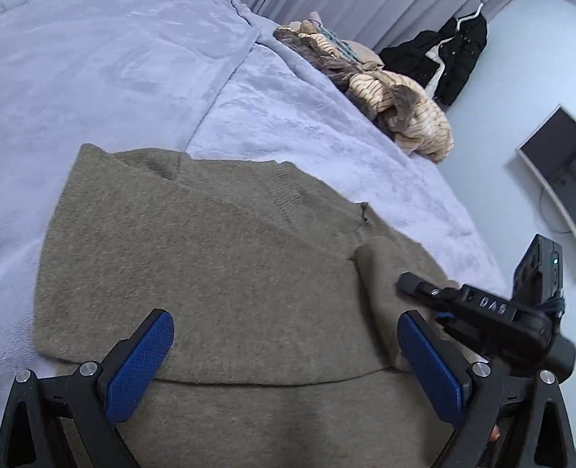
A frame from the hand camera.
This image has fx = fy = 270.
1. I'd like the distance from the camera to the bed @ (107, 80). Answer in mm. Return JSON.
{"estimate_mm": 222}
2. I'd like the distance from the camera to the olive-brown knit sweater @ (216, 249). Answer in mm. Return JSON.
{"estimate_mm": 186}
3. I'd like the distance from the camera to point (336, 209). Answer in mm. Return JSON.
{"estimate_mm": 303}
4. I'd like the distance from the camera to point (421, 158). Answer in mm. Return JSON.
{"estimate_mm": 709}
